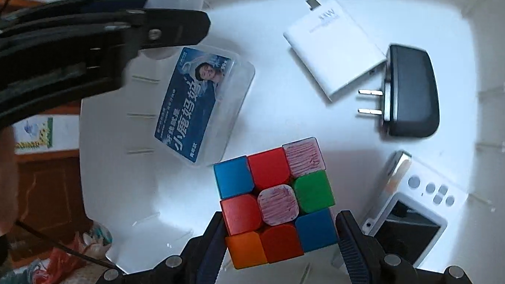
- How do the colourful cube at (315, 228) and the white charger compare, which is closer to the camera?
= colourful cube
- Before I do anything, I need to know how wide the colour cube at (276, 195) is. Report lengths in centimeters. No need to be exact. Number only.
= 5
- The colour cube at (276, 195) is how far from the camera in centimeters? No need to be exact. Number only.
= 10
